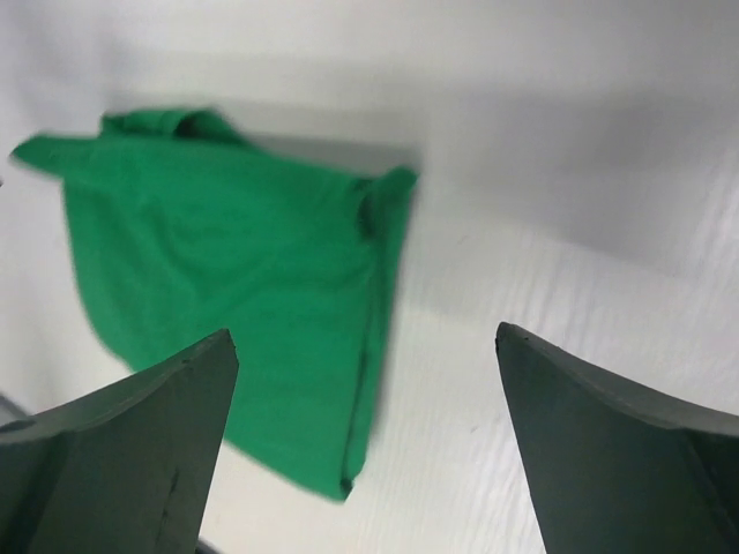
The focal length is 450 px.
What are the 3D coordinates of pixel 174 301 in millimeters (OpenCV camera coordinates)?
(-133, 14, 304)

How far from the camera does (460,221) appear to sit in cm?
20.9

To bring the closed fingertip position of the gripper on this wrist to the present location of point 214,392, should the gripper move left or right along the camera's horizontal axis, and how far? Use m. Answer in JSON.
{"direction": "left", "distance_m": 0.043}

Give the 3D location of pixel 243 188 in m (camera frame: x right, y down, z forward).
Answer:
(-0.069, -0.049, 0.240)

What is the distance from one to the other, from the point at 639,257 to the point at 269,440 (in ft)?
0.801

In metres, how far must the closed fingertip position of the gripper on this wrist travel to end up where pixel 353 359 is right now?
0.104

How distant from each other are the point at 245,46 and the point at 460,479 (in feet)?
0.873

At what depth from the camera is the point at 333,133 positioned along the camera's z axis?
22.9cm

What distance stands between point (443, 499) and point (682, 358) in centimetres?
15.2

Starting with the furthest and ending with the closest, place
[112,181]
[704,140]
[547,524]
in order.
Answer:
[112,181], [704,140], [547,524]

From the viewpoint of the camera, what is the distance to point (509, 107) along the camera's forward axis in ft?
0.603

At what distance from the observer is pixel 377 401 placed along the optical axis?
0.264 meters

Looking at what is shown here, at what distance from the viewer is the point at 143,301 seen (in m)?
0.322

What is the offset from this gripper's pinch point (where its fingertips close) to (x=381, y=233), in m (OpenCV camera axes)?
(0.006, -0.041, 0.070)

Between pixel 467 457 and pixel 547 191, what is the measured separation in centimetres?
14.6

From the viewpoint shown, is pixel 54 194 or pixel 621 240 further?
pixel 54 194

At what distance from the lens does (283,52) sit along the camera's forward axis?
23.0cm

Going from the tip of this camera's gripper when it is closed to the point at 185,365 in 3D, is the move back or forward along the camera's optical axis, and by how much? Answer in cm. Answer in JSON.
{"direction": "back", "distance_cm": 4.0}

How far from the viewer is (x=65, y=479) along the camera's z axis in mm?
65

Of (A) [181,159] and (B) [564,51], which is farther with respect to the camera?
(A) [181,159]

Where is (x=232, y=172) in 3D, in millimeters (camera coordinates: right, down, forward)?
(-74, -58, 241)

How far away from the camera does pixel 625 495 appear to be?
0.248 feet

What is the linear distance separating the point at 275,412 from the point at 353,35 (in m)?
0.223

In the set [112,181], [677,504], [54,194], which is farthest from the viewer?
[54,194]

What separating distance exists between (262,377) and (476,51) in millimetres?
219

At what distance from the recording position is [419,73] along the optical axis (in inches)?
7.75

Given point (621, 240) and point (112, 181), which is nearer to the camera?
point (621, 240)
